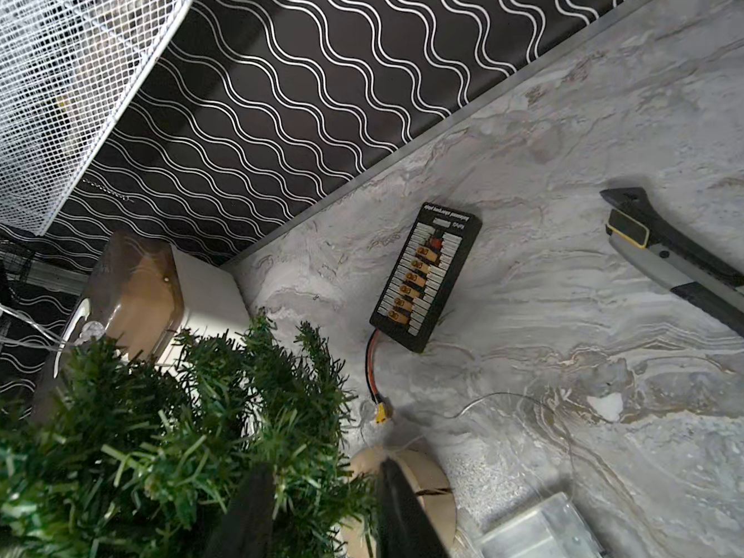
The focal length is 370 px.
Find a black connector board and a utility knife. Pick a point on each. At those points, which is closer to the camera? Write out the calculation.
Black connector board: pixel (427, 274), depth ≈ 39.5 cm
Utility knife: pixel (716, 280), depth ≈ 24.2 cm
Comparison: 24.2 < 39.5
Closer: utility knife
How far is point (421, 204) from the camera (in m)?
0.453
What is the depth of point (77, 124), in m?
0.337
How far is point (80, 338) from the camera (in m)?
0.538
